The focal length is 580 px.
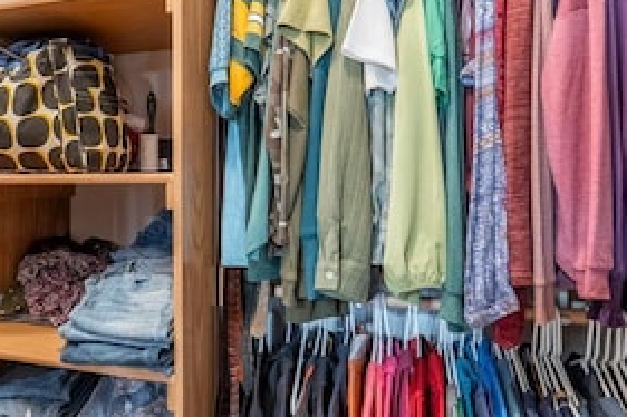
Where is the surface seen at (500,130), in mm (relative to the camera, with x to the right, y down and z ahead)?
(295, -131, 1077)

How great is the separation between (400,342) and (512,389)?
23 centimetres

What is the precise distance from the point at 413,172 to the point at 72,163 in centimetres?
68

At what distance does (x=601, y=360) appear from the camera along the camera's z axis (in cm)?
136

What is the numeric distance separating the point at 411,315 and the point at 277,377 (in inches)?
13.1

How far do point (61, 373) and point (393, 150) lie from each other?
97 centimetres

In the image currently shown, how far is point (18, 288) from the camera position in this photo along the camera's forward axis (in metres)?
1.45

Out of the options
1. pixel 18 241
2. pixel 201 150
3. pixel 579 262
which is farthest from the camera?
pixel 18 241

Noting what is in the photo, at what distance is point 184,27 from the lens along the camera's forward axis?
112cm

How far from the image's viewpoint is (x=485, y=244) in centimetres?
106

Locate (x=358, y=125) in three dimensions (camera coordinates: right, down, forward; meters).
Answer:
(0.06, -0.15, 1.09)

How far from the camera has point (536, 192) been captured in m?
1.04

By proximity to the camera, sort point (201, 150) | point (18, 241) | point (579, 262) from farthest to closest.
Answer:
point (18, 241) > point (201, 150) > point (579, 262)

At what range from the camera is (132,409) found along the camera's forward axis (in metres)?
1.26

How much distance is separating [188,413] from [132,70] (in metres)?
1.02

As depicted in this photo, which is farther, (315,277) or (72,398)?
(72,398)

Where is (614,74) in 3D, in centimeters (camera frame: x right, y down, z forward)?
(45, -21, 104)

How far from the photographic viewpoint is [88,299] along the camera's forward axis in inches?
48.3

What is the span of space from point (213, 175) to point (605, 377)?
35.1 inches

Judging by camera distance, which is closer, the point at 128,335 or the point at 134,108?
the point at 128,335

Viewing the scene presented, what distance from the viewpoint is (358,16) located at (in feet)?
3.53

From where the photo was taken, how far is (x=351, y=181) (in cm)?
107
